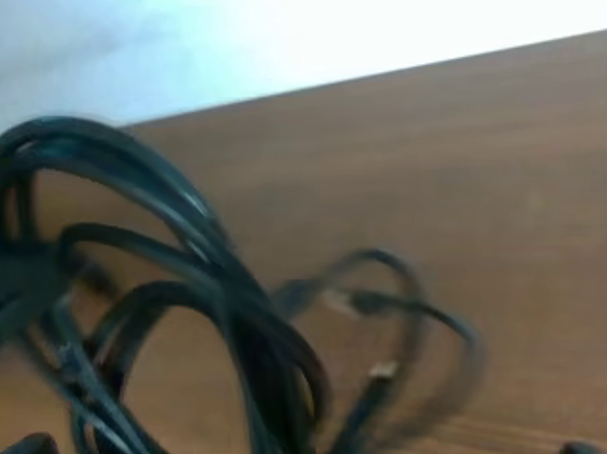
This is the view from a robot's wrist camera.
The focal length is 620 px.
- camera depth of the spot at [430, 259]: 501 millimetres
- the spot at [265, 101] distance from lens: 767 millimetres
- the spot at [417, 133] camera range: 602 millimetres
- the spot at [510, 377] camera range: 409 millimetres
